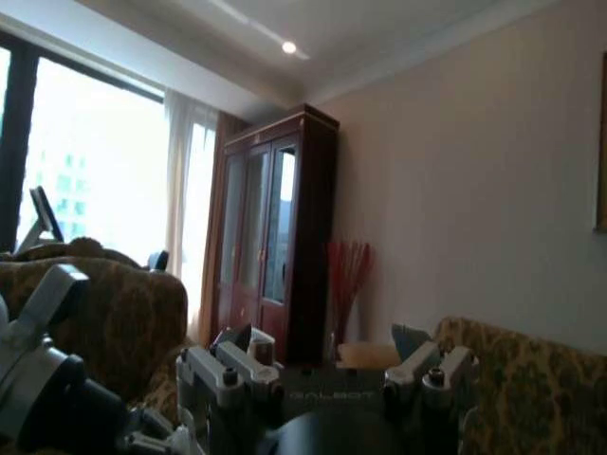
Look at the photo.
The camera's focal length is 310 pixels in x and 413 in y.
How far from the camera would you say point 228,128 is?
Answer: Roughly 389.8 cm.
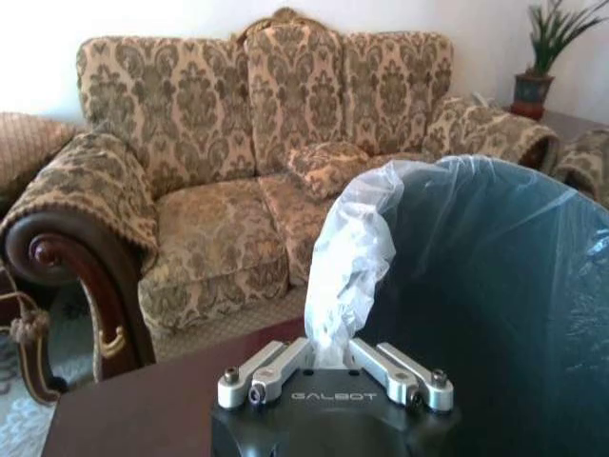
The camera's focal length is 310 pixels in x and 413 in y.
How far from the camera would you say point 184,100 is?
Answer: Roughly 147.2 cm.
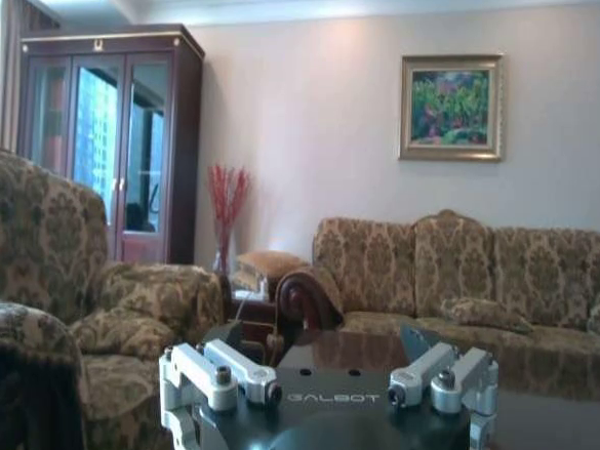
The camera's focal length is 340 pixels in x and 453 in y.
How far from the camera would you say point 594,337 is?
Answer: Roughly 189.8 cm.
